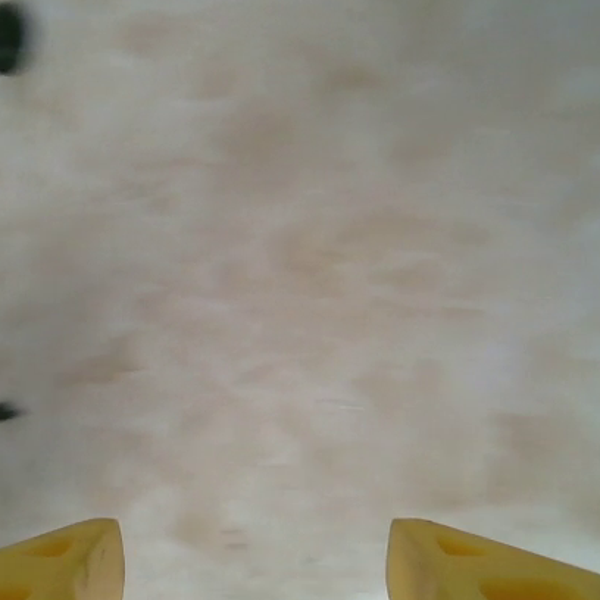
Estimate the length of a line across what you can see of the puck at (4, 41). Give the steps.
Real size ≈ 5.1 cm
Edge pixels: (4, 3), (4, 74)
Apparent size = 74 - 3 = 71 px
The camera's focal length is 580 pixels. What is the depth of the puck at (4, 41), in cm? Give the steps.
Distance from the camera = focal length × real size / apparent size = 580 × 5.1 / 71 = 41.7 cm
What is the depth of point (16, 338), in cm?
43.8
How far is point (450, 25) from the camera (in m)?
0.24
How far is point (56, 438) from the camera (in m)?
0.41
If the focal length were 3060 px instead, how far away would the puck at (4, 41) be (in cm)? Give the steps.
Distance from the camera = focal length × real size / apparent size = 3060 × 5.1 / 71 = 219.8 cm
